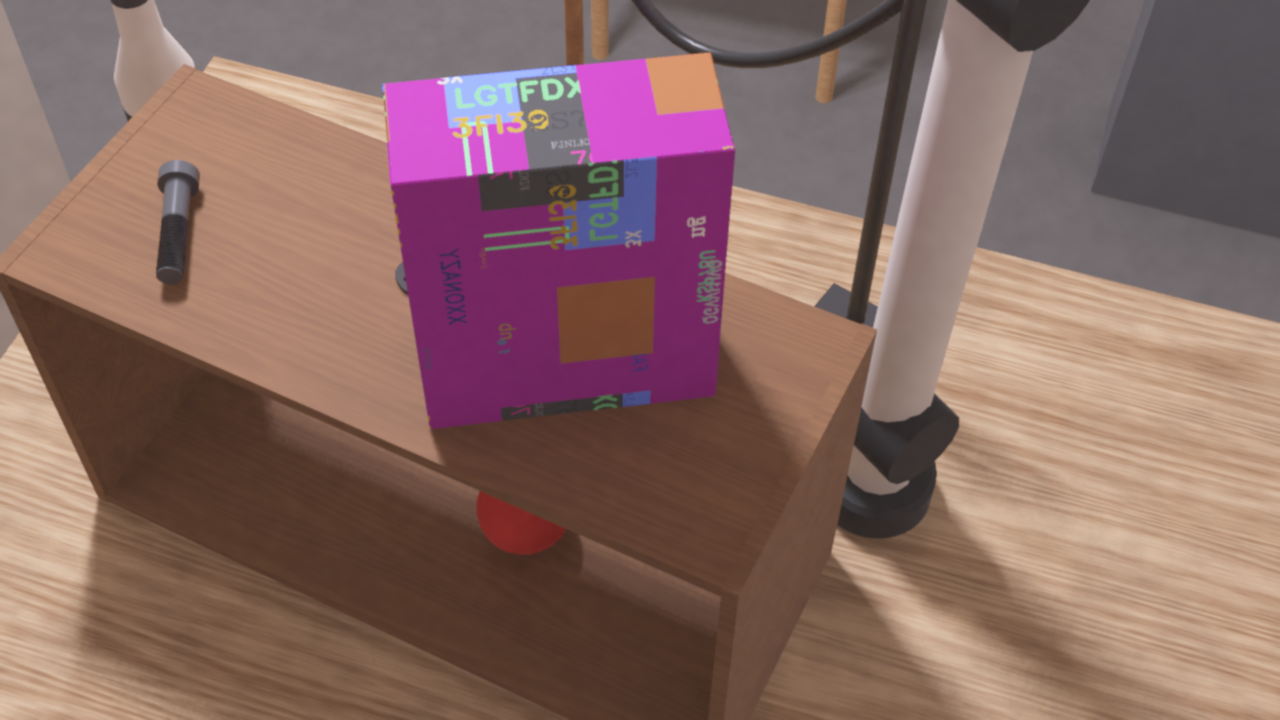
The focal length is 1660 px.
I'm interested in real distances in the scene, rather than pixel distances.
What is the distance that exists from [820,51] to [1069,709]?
0.465 metres

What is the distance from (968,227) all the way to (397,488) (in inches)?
18.43

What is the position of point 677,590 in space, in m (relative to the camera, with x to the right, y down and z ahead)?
(0.026, 0.159, 1.143)

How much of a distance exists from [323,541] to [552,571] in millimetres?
163

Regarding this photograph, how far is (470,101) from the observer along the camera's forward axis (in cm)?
79.4

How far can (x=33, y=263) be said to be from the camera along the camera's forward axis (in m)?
0.990

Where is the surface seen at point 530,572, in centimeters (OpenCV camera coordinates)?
(-7.6, 14.7, 115.0)

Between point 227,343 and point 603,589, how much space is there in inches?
12.96

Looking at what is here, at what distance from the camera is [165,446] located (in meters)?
1.209

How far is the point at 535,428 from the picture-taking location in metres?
0.923

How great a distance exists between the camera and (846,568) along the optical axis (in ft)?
3.826

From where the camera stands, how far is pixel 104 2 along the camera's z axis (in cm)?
282.9

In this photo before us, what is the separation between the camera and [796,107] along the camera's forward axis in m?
2.697

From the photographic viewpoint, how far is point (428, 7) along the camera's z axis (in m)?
2.831

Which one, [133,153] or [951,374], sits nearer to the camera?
[133,153]

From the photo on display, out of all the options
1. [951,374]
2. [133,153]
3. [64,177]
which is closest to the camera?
[133,153]

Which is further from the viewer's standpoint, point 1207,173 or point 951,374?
point 1207,173

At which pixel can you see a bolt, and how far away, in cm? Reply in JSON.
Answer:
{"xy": [175, 217], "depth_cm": 98.8}
